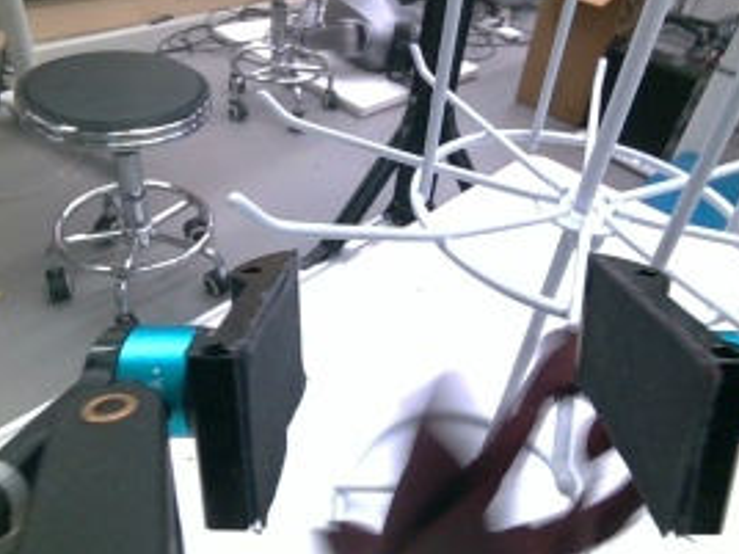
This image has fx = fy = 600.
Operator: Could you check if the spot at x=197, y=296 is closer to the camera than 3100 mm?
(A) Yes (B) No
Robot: A
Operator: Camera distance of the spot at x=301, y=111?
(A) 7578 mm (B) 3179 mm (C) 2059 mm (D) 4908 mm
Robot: C
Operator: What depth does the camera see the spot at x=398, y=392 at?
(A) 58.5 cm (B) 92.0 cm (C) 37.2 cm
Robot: C
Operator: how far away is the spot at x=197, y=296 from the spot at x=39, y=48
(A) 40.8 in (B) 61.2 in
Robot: B
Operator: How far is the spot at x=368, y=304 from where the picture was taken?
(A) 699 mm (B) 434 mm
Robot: B
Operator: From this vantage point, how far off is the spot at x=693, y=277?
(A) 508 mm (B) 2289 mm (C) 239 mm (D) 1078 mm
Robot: A
